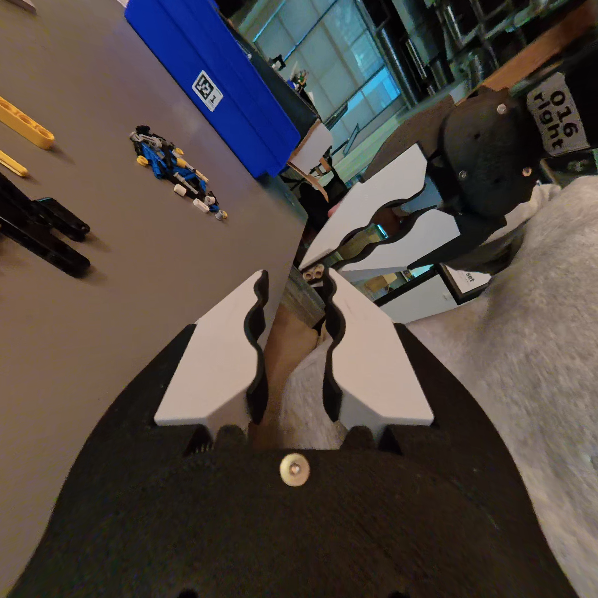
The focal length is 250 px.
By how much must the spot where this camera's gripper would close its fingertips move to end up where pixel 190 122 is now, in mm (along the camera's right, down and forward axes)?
(-148, -226, 189)

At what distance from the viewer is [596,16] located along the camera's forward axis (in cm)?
165.3

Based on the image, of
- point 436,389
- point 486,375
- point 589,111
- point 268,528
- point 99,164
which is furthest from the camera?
point 486,375

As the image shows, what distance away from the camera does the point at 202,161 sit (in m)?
0.305

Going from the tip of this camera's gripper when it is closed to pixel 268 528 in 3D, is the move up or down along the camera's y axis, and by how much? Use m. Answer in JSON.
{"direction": "down", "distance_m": 0.054}

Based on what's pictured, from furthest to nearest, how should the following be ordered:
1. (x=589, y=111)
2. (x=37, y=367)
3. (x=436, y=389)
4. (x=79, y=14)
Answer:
(x=79, y=14), (x=589, y=111), (x=37, y=367), (x=436, y=389)

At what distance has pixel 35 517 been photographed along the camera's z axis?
7.6 cm

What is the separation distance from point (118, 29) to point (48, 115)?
0.914 ft

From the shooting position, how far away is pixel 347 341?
0.285 ft

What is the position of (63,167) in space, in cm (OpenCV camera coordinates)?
(-13.8, -7.7, 14.7)

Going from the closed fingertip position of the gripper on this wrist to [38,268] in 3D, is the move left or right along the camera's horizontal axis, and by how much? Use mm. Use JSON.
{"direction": "left", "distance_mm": 115}

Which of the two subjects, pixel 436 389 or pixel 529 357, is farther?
pixel 529 357

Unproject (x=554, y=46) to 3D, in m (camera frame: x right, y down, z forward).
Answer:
(2.026, -2.004, 1.992)

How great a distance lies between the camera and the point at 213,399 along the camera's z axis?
6.7cm

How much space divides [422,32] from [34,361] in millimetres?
5666

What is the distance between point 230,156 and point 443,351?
0.405 meters

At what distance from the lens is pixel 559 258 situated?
208mm

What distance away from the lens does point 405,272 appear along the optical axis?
4527 millimetres

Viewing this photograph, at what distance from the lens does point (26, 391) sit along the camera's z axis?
88 mm

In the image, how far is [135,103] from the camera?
0.823 feet

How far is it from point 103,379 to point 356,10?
7.183 meters

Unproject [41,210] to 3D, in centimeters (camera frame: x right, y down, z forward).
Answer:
(-12.1, -4.1, 11.8)

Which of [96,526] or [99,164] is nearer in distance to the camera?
[96,526]

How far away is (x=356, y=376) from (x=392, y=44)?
6.456 meters

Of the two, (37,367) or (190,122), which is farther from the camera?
(190,122)

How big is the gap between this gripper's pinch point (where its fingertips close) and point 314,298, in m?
0.600

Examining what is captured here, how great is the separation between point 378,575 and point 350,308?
76 millimetres
